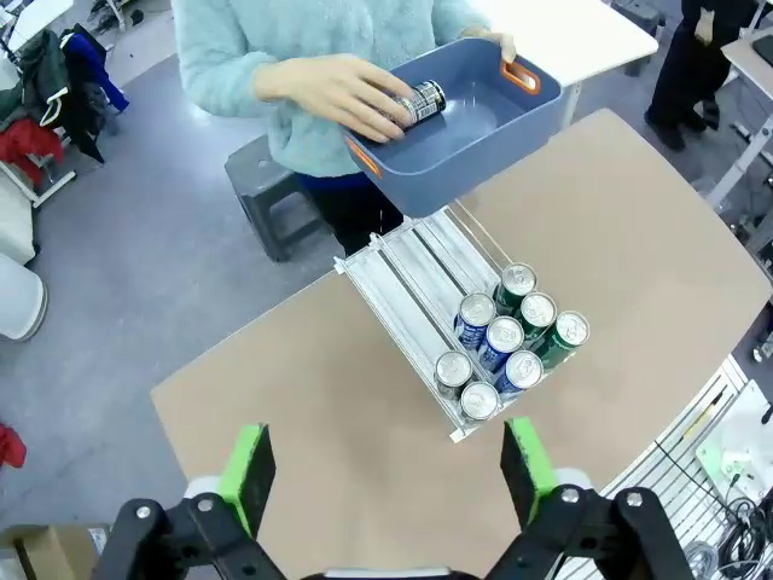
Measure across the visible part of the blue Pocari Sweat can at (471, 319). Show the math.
Real size ≈ 4.2 cm
Opposite edges: (460, 313), (486, 327)
Size in pixels = √((486 − 460)² + (327 − 313)²) = 30 px
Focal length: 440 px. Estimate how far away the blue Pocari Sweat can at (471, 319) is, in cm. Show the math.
Depth = focal length × real size / size in pixels = 440 × 4.2 / 30 = 61.6 cm
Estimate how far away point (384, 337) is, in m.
0.740
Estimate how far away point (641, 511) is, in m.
0.083
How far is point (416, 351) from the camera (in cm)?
72.1
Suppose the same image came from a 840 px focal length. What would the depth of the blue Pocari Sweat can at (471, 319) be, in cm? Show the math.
Depth = focal length × real size / size in pixels = 840 × 4.2 / 30 = 117.6 cm
